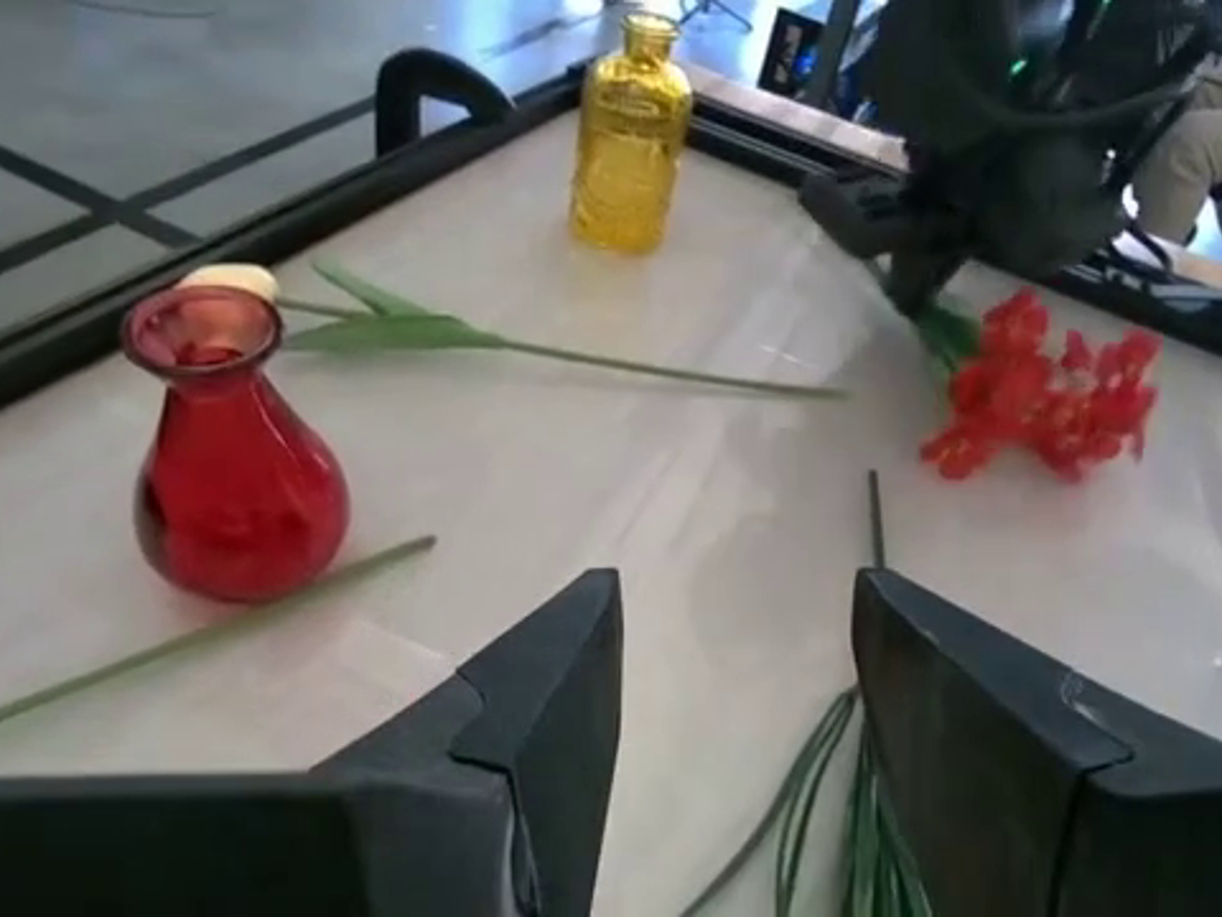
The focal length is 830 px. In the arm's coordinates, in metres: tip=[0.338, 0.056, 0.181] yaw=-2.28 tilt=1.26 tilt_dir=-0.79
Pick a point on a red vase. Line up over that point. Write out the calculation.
Red vase: at (225, 472)
Where the gripper would land: below the picture
Offset right in the picture ≈ -0.127 m
Offset up in the picture ≈ 0.128 m
Picture right, in the arm's axes = (cos(yaw), sin(yaw)) = (cos(-2.28), sin(-2.28)) = (-0.651, -0.759)
Picture up, in the arm's axes = (-sin(yaw), cos(yaw)) = (0.759, -0.651)
Move = offset right × picture right + offset up × picture up = -0.127 × (-0.651, -0.759) + 0.128 × (0.759, -0.651) = (0.180, 0.013) m
Target = tip + move = (0.338, 0.056) + (0.180, 0.013) = (0.518, 0.069) m
Distance to move = √(0.180² + 0.013²) = 0.180 m
Lined up before the move (within 0.02 m)? 0.180 ≥ 0.02, so no
